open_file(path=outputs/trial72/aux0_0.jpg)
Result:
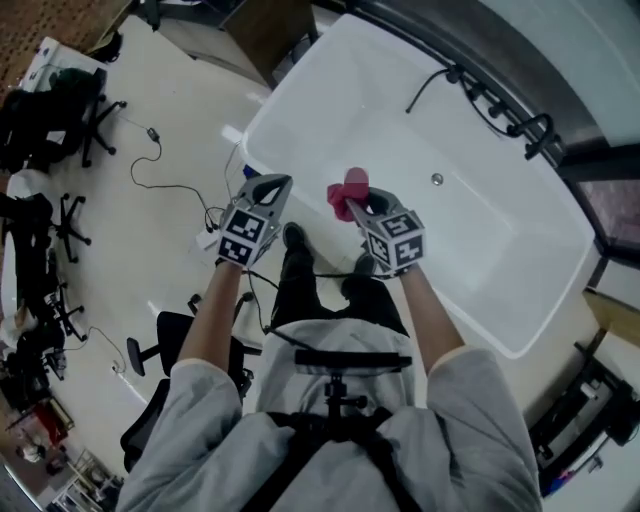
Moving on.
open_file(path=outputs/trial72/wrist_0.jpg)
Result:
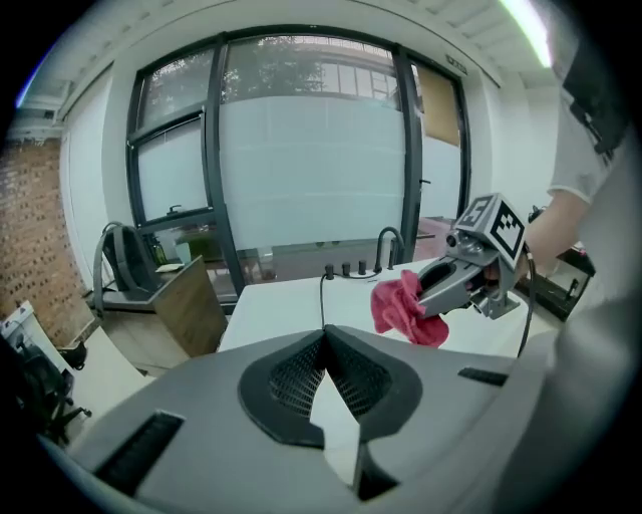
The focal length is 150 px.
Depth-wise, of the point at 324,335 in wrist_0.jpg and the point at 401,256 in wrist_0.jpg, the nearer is the point at 324,335 in wrist_0.jpg.
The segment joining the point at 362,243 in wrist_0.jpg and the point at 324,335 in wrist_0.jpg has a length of 131 centimeters.
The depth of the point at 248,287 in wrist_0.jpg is 74 centimeters.
